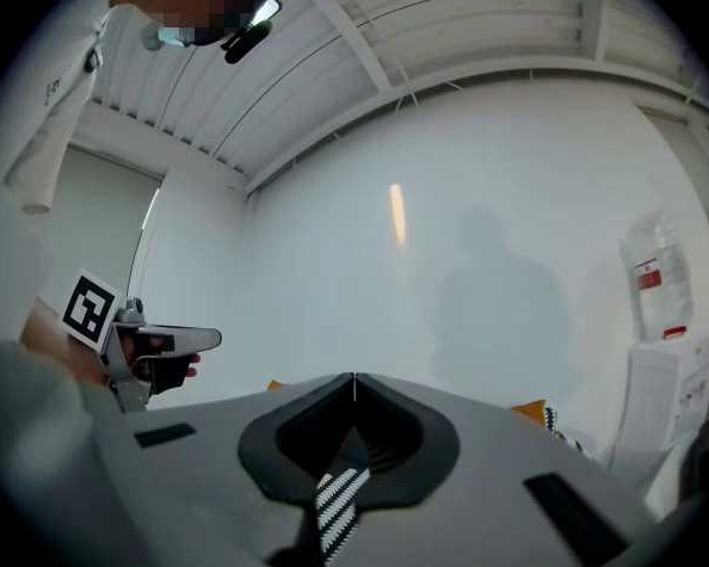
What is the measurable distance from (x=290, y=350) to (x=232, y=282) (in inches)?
45.37

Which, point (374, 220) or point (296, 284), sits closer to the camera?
point (374, 220)

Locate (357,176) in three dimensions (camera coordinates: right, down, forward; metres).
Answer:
(0.020, -0.764, 1.177)

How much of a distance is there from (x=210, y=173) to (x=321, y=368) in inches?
92.23

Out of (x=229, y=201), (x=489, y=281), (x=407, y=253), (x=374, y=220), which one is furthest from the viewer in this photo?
(x=229, y=201)

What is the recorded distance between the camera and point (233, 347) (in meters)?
1.637

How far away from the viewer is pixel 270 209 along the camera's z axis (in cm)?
171.7

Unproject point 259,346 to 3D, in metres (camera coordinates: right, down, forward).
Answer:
(-0.802, 0.533, 1.386)

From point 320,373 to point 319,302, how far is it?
0.435 meters

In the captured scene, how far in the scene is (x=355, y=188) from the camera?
45.93 inches

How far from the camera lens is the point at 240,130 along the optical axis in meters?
1.322

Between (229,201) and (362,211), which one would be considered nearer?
(362,211)

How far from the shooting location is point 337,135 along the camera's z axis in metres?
1.391

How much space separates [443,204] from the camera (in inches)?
32.68

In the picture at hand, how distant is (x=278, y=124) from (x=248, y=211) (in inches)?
41.07

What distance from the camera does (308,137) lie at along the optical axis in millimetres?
1359

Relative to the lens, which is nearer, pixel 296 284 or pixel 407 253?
pixel 407 253

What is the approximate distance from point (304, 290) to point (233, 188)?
1.752 meters

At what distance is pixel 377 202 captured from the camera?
3.428 ft

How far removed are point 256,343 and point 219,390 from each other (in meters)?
0.728

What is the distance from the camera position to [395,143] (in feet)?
3.474

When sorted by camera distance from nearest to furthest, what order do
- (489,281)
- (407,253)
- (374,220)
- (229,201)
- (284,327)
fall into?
(489,281), (407,253), (374,220), (284,327), (229,201)

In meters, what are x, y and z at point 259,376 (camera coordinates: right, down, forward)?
(-0.799, 0.782, 1.326)
